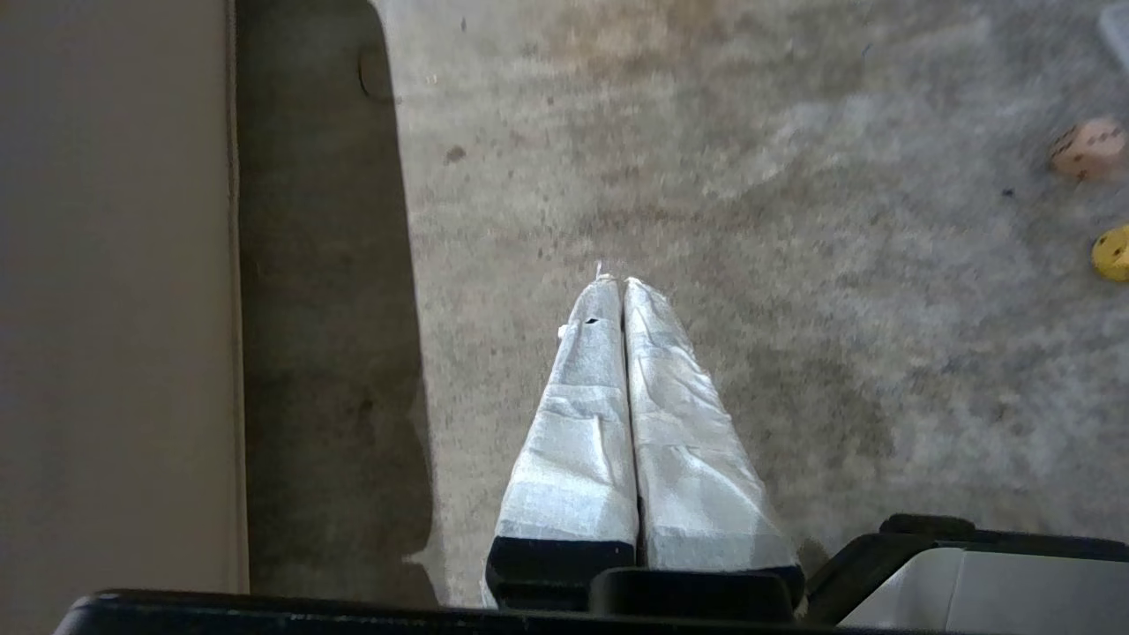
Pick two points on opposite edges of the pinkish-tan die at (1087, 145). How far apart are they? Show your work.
True span ≈ 6.9 cm
Edge pixels: (1084, 121), (1091, 179)
Span in pixels = sqrt((1091 - 1084)^2 + (179 - 121)^2) = 58 px
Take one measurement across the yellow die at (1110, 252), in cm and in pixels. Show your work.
True span ≈ 5.5 cm
Edge pixels: (1110, 231), (1110, 279)
Span in pixels = 279 - 231 = 48 px
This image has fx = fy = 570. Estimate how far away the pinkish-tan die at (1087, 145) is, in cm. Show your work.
Depth = focal length * true span / span in pixels = 570 * 6.9 / 58 = 67.8 cm
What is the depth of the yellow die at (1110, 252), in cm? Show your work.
Depth = focal length * true span / span in pixels = 570 * 5.5 / 48 = 65.3 cm
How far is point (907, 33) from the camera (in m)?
0.747
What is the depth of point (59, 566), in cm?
29.3
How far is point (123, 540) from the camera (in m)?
0.338
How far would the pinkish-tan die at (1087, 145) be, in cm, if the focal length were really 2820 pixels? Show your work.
Depth = focal length * true span / span in pixels = 2820 * 6.9 / 58 = 335.5 cm
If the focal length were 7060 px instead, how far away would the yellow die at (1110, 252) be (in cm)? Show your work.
Depth = focal length * true span / span in pixels = 7060 * 5.5 / 48 = 809.0 cm
